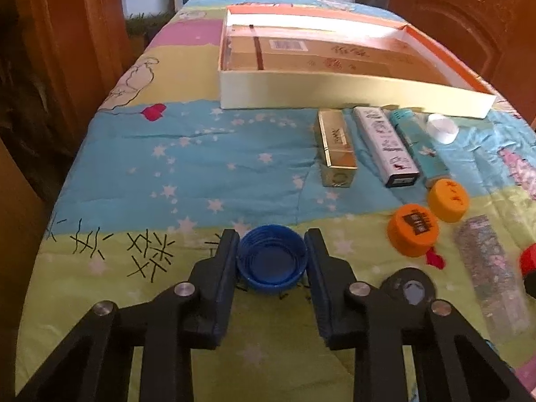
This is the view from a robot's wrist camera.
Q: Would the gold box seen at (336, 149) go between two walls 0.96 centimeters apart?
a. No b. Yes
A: a
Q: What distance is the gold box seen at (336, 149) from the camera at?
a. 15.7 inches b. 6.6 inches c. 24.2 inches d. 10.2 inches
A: b
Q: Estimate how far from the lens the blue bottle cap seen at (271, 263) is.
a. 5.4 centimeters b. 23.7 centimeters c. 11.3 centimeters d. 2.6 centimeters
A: c
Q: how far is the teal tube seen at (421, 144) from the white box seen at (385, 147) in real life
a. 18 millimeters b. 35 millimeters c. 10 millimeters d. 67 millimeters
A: b
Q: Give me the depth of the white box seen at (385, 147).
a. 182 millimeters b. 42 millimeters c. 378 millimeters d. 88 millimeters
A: a
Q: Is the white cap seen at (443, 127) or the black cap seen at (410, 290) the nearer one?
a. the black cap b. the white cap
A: a
